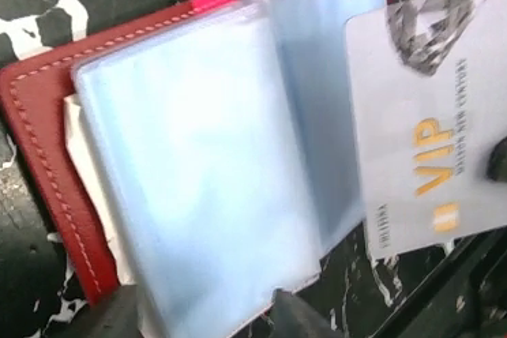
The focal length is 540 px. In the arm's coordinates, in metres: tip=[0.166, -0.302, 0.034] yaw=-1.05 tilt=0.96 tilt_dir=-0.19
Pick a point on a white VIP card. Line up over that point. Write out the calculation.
White VIP card: at (443, 60)
Spot straight below the gripper: (181, 293)
Error right in the image ≈ 0.060 m
Error up in the image ≈ 0.067 m
Image right, in the arm's axes = (cos(yaw), sin(yaw)) = (cos(-1.05), sin(-1.05)) = (0.498, -0.867)
Image up, in the arm's axes = (-sin(yaw), cos(yaw)) = (0.867, 0.498)
Move = error right · image right + error up · image up = 0.060 · (0.498, -0.867) + 0.067 · (0.867, 0.498) = (0.088, -0.019) m
Goal = tip + move = (0.166, -0.302) + (0.088, -0.019) = (0.254, -0.321) m
Distance to move = √(0.088² + (-0.019)²) = 0.090 m
Lined up before moving (within 0.02 m)? 0.090 ≥ 0.02, so no
